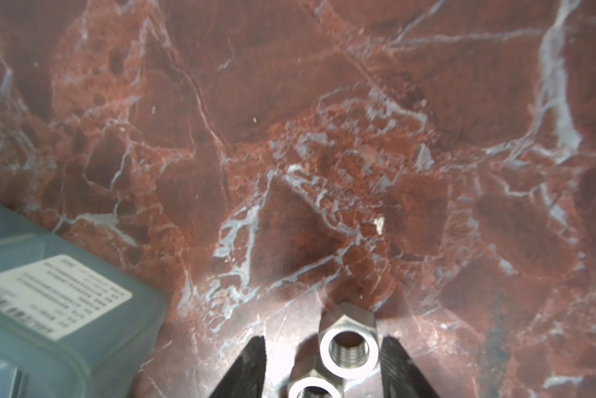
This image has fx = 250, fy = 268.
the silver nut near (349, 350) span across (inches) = 0.9
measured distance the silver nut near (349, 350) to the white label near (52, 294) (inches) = 4.5
